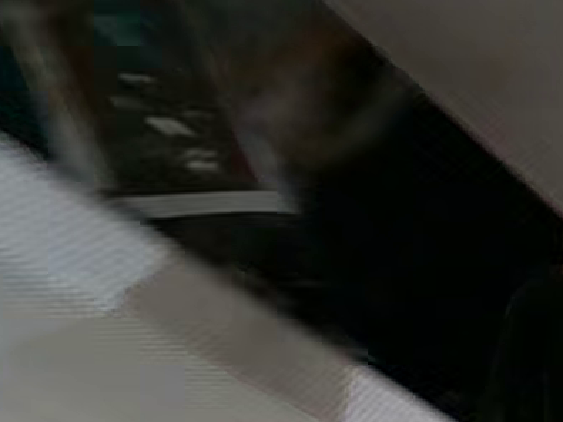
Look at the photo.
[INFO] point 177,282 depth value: 0.166 m
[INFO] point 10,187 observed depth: 0.157 m
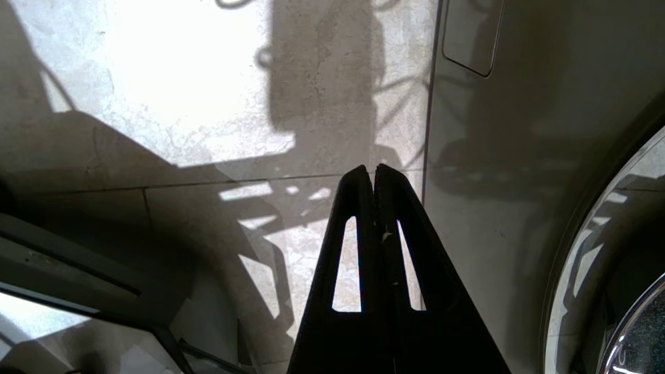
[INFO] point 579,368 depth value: 0.328 m
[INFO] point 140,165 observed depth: 0.517 m
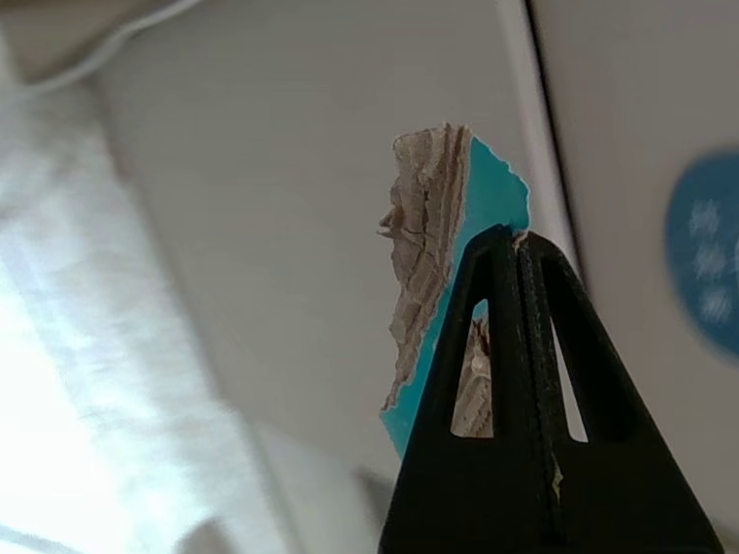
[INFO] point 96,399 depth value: 0.725 m
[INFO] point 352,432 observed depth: 0.585 m
